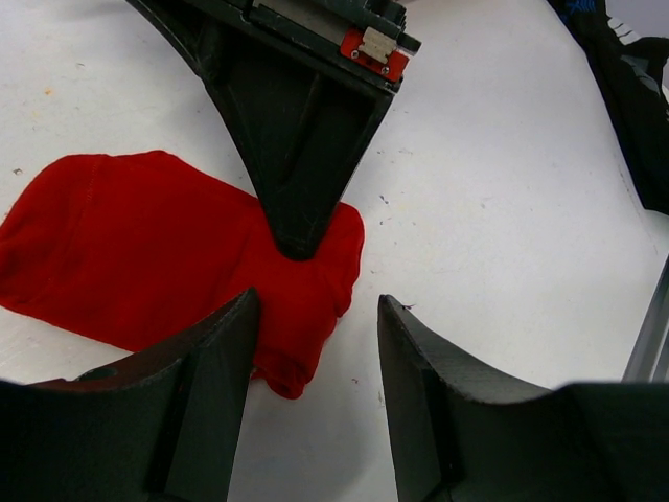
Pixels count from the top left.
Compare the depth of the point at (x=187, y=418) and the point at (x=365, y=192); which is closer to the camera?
In this photo, of the point at (x=187, y=418) and the point at (x=365, y=192), the one closer to the camera is the point at (x=187, y=418).
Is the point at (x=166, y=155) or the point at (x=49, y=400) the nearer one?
Between the point at (x=166, y=155) and the point at (x=49, y=400), the one closer to the camera is the point at (x=49, y=400).
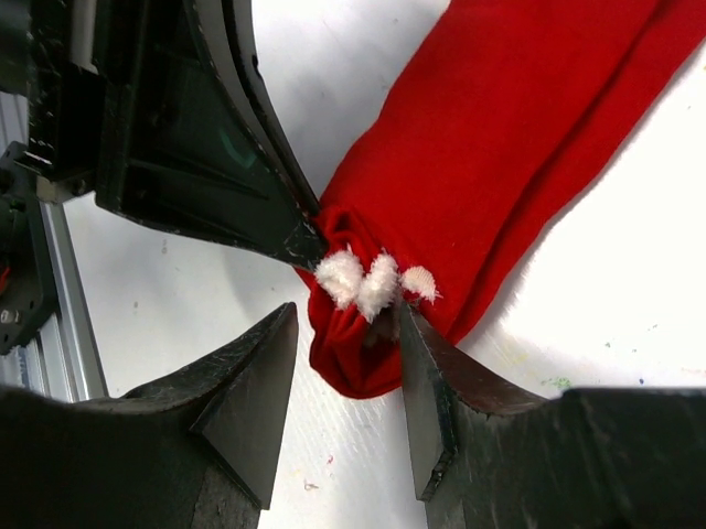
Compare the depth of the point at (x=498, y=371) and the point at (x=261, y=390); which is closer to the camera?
In this photo, of the point at (x=498, y=371) and the point at (x=261, y=390), the one closer to the camera is the point at (x=261, y=390).
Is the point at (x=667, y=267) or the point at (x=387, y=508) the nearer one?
Between the point at (x=667, y=267) and the point at (x=387, y=508), the one closer to the camera is the point at (x=667, y=267).
